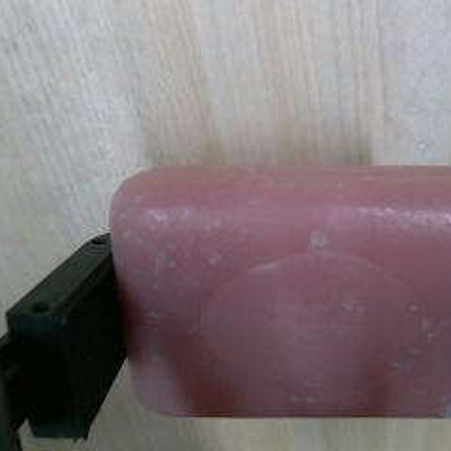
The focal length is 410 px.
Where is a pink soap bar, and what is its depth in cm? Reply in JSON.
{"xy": [316, 277], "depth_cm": 6.8}
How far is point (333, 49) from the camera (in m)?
0.111
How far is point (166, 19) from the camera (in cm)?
10.6
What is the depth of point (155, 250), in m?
0.068
